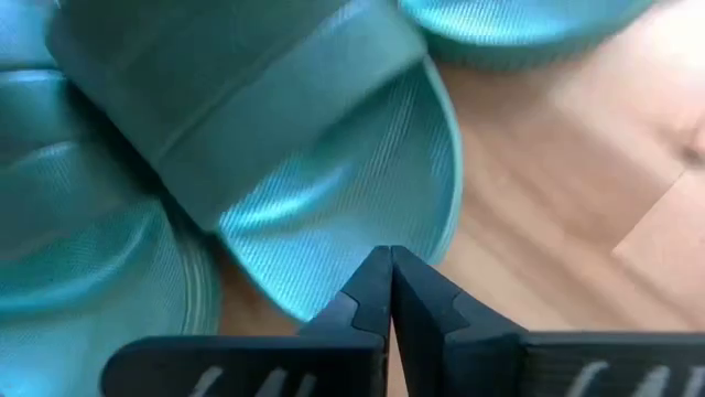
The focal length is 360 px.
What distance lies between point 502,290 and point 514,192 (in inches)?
1.54

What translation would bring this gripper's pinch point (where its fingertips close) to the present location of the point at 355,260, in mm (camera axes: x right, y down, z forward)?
(-12, 3, 19)

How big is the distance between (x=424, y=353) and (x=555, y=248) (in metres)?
0.095

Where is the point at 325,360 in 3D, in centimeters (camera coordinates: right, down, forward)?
(-0.3, 1.6, 3.6)

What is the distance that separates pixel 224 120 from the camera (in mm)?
114

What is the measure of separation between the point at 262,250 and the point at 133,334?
0.200 ft

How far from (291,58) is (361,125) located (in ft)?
0.111

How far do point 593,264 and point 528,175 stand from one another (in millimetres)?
41

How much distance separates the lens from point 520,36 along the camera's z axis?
133mm

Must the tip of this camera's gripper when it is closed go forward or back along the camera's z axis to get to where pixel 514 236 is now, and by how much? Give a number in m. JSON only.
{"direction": "forward", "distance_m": 0.033}

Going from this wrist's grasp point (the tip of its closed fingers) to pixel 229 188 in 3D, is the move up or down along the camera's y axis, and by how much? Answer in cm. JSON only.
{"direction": "up", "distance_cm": 2.3}

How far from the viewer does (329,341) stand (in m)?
0.036

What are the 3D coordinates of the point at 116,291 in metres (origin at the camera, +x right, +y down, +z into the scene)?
(-0.093, 0.035, 0.137)

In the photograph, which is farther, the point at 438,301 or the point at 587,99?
the point at 587,99

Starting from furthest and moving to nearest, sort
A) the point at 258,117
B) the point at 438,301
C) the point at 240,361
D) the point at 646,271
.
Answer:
1. the point at 646,271
2. the point at 258,117
3. the point at 438,301
4. the point at 240,361

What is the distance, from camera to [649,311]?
13.3 centimetres

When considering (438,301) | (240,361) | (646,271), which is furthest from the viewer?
(646,271)

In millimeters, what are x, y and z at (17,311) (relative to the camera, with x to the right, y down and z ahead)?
(-129, 42, 134)

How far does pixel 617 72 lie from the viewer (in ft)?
0.475

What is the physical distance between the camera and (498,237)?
14.2 cm

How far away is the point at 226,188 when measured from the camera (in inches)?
4.68

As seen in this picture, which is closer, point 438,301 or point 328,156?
point 438,301

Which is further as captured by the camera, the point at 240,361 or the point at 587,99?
the point at 587,99

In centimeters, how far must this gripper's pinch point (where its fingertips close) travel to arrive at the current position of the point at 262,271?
4.9

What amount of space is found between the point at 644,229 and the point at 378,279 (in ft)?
0.391

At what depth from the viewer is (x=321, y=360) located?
0.036 m

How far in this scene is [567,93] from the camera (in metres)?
0.146
